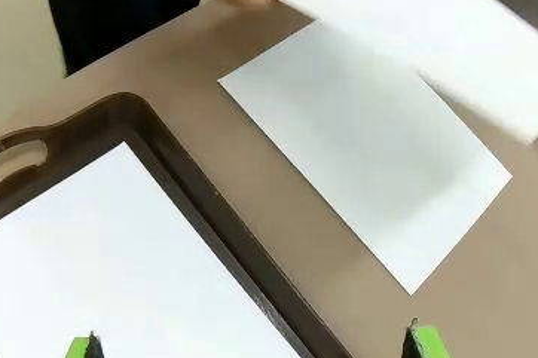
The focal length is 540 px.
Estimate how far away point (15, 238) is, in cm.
44.8
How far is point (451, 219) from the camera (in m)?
0.549
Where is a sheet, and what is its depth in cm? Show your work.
Position in the image: (378, 143)
Edges: (285, 40), (461, 235)
Apparent size = √((461 − 285)² + (235 − 40)²) = 263 px
Actual size ≈ 29.3 cm
Depth = focal length × actual size ÷ apparent size = 540 × 29.3 ÷ 263 = 60.2 cm
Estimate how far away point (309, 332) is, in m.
0.458
